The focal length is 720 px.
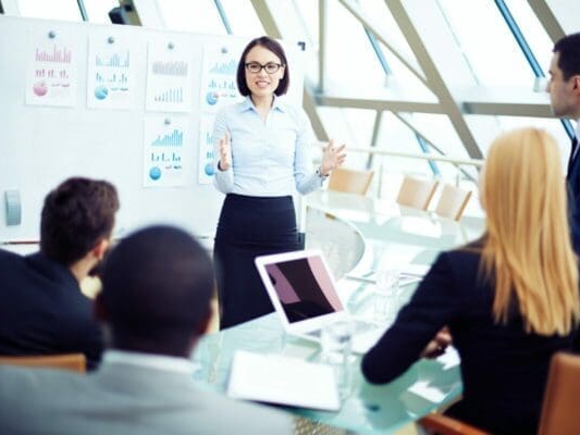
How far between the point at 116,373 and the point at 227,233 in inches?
91.2

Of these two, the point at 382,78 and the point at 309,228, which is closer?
the point at 309,228

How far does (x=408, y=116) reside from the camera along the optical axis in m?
9.92

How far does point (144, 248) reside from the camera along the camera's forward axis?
1060mm

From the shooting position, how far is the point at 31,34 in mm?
3373

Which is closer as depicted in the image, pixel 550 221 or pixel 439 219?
pixel 550 221

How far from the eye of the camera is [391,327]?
1.77 m

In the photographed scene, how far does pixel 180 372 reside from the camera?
1023mm

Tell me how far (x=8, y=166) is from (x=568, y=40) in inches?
99.2

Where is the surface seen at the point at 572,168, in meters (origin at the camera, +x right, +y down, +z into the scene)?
(1.01, -0.18, 2.55)

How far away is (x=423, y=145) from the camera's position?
36.9 ft

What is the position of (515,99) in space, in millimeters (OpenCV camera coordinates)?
(2509, -1315, 7976)

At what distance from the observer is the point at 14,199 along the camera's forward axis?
135 inches

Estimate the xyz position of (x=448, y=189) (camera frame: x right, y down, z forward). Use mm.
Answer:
(1193, -208, 5383)

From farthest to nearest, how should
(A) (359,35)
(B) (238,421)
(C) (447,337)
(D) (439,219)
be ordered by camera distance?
(A) (359,35) > (D) (439,219) > (C) (447,337) > (B) (238,421)

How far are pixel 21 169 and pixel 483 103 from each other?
20.3 feet

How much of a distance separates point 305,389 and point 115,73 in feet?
7.65

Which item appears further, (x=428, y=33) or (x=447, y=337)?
(x=428, y=33)

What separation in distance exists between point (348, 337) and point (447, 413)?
33 centimetres

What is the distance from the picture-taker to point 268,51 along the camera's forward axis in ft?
10.5

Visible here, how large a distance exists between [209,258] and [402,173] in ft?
25.6

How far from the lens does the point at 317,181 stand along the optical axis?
3.37 metres

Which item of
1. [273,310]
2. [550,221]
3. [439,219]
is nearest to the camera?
[550,221]
